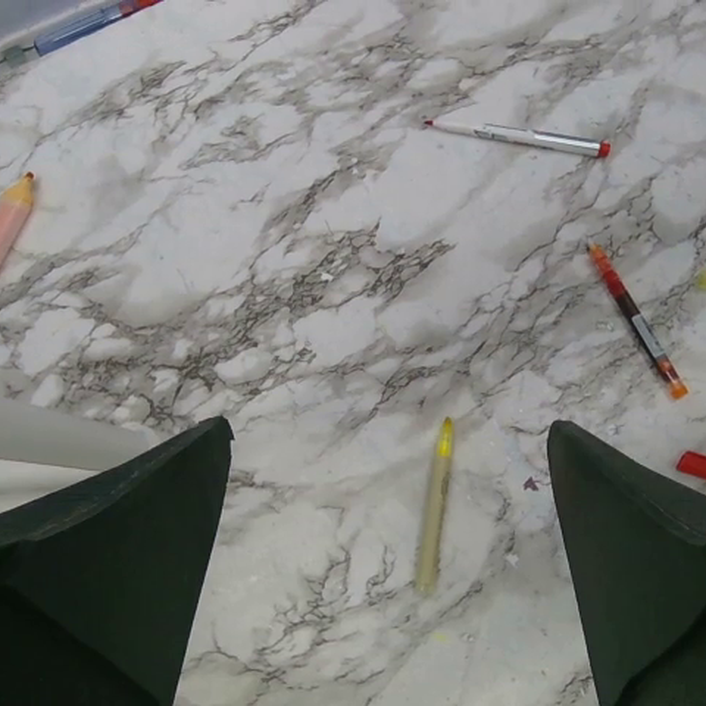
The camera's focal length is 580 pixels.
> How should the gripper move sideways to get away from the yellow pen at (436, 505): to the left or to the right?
left
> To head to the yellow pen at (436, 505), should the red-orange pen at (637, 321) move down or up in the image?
down
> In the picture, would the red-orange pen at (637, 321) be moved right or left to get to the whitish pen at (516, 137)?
left
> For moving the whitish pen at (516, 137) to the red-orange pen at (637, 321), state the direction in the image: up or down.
down
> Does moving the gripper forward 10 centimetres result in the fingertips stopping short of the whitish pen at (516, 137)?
yes
